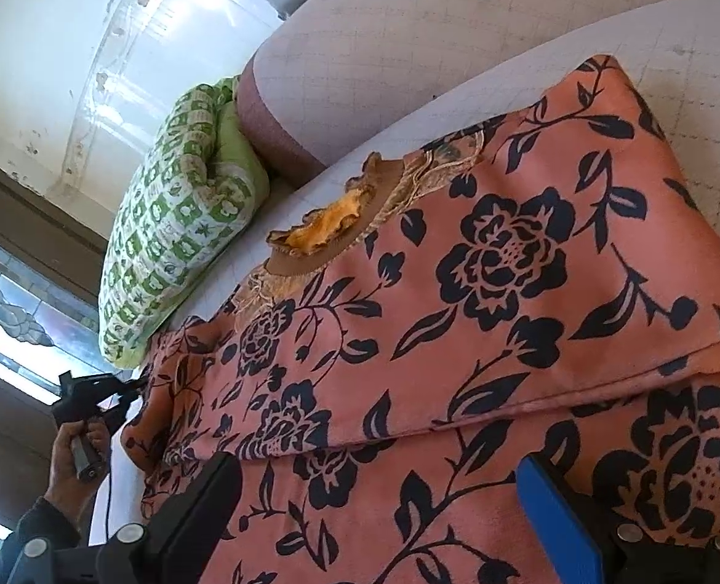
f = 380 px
- depth of the spot at (x=386, y=104): 43.6 cm.
- the spot at (x=643, y=459) camera distance: 8.4 cm.
- farther from viewpoint the spot at (x=420, y=98) vs the spot at (x=64, y=236): The spot at (x=64, y=236).
